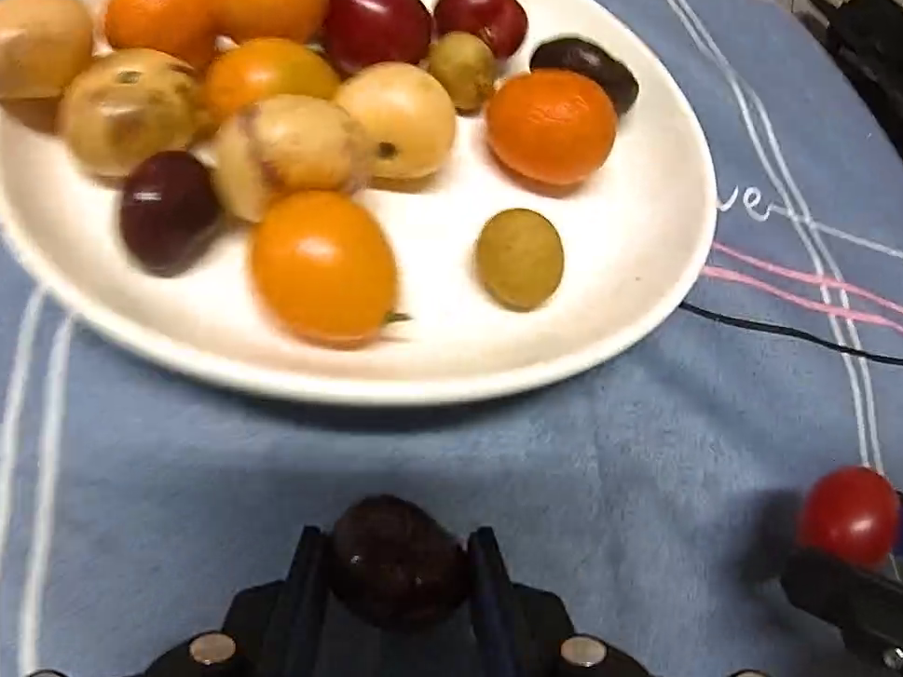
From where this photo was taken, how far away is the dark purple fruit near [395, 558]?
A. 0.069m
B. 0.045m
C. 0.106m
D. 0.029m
C
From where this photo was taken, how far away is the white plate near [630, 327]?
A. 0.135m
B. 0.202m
A
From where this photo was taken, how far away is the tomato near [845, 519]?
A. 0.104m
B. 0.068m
A
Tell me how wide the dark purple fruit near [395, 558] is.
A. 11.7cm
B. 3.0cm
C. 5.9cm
B
